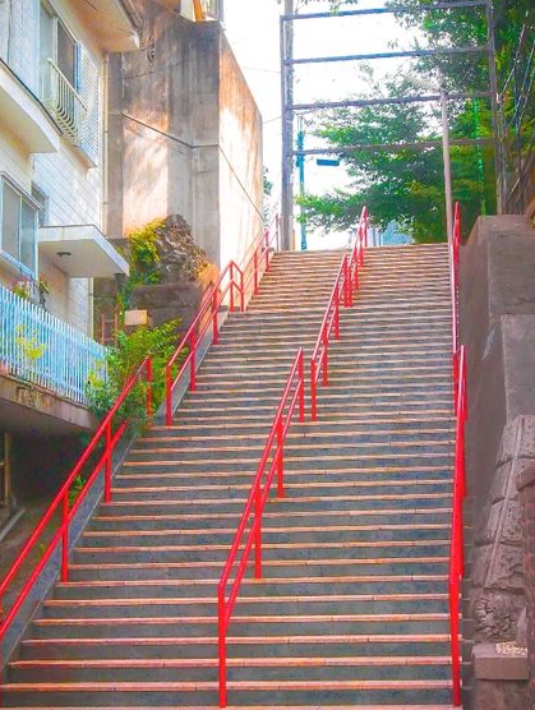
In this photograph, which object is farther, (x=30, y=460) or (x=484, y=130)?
(x=484, y=130)

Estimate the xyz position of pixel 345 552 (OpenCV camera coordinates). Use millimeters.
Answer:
(780, 1977, 11535)

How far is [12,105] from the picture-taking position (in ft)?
47.3

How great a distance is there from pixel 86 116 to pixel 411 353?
637 cm

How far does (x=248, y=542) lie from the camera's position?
35.4 ft

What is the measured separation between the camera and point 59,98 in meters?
17.0

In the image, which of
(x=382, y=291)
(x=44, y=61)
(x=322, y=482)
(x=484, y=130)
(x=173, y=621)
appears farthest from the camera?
(x=484, y=130)

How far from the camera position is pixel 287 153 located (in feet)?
85.9

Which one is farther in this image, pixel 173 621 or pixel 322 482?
pixel 322 482

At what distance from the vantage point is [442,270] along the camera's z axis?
21150 mm

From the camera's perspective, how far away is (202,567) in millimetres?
11587

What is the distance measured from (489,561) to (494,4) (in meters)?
11.8

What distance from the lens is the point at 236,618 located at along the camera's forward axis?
34.5 ft

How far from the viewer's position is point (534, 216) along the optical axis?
15.2 meters

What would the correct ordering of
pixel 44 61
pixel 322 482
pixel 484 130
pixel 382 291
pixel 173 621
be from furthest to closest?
pixel 484 130
pixel 382 291
pixel 44 61
pixel 322 482
pixel 173 621

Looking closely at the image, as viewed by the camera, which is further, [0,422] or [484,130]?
[484,130]

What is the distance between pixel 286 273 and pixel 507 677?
14149 millimetres

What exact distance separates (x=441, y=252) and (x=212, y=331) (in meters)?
6.11

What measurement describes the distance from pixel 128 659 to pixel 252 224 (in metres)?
17.3

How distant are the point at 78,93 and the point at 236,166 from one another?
7.29 m

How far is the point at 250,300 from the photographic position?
20534 millimetres

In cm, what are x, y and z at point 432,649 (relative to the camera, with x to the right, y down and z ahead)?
(142, 253, 990)

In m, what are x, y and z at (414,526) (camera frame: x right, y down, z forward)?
(1.50, 1.76, 11.79)
